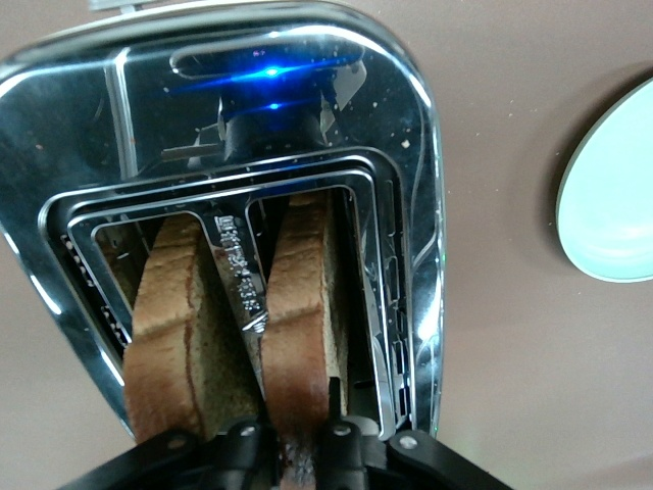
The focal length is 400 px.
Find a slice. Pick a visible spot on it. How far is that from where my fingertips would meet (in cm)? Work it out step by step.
Where the fingertips would meet: pixel (305, 398), depth ~ 16.4 cm
Slice: pixel (189, 375), depth ~ 12.1 cm
Ahead = object depth - fingertip depth = 12.1 - 16.4 = -4.3 cm
Right of the fingertips ~ -3.3 cm
Down from the fingertips ~ -2.4 cm
Straight-line distance = sqrt(ahead**2 + right**2 + down**2) = sqrt((-4.3)**2 + (-3.3)**2 + (-2.4)**2) = 5.9 cm
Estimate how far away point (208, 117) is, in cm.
11.3
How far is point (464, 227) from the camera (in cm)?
35.7
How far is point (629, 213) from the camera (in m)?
0.361
